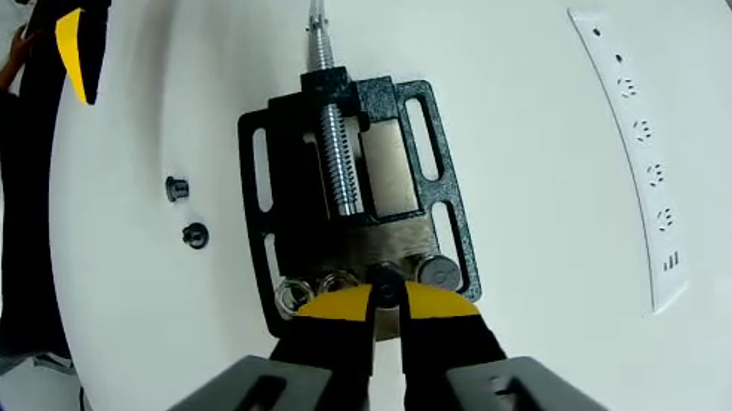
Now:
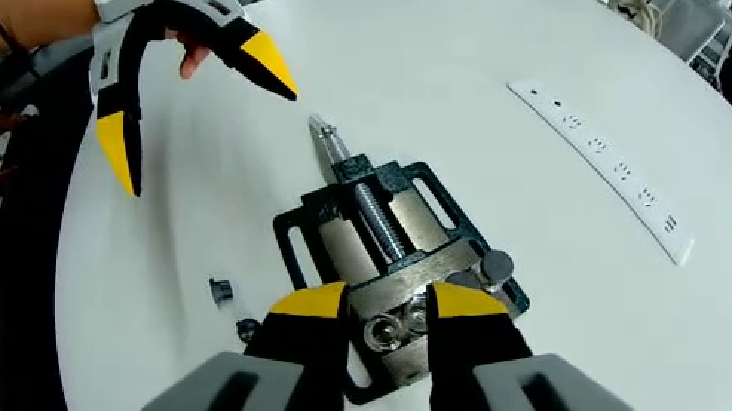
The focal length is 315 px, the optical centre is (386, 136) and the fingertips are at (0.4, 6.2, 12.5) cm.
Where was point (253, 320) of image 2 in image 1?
[201, 226]
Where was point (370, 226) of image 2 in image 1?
[327, 161]
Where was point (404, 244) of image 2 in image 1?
[362, 194]
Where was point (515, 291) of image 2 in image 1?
[472, 279]
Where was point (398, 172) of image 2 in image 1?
[387, 93]
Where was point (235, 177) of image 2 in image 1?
[220, 60]
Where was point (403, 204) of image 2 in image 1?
[377, 138]
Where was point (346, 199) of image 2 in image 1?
[313, 117]
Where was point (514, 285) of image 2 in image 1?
[474, 271]
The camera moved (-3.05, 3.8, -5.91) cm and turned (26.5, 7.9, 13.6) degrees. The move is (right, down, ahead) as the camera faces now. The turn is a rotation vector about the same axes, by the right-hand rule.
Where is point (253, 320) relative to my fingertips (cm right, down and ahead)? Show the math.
In image 1: (201, 226)
Lens distortion: significant, but it mostly cancels in the depth
Corrected for the turn = (201, 226) rotated by (-26.5, -7.9, -13.6) degrees = (112, 529)
Shift in y = 529 - 320 = 209 px
Pixels from centre = 529 - 136 = 393 px
Depth = (focal length * move down - pixels from centre * move ahead) / shift = (315 * 3.8 - 393 * (-5.91)) / 209 = (1197 - (-2322.63)) / 209 = 3519.63 / 209 = 16.8 cm
Right of the camera: about -8.8 cm
Down from the camera: about 12.1 cm
Offset = (right, down, depth) - fingertips = (-8.8, 12.1, 16.8) - (0.4, 6.2, 12.5) = (-9.2, 5.9, 4.3) cm
Between the fingers? no
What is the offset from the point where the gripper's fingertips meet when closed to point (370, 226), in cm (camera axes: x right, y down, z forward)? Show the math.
In image 1: (327, 161)
Lens distortion: small
Corrected for the turn = (327, 161) rotated by (-26.5, -7.9, -13.6) degrees = (294, 352)
Shift in y = 352 - 226 = 126 px
Pixels from centre = 352 - 136 = 216 px
Depth = (focal length * move down - pixels from centre * move ahead) / shift = (315 * 3.8 - 216 * (-5.91)) / 126 = (1197 - (-1276.56)) / 126 = 2473.56 / 126 = 19.6 cm
Right of the camera: about -1.0 cm
Down from the camera: about 5.8 cm
Offset = (right, down, depth) - fingertips = (-1.0, 5.8, 19.6) - (0.4, 6.2, 12.5) = (-1.4, -0.4, 7.1) cm
Between the fingers? no
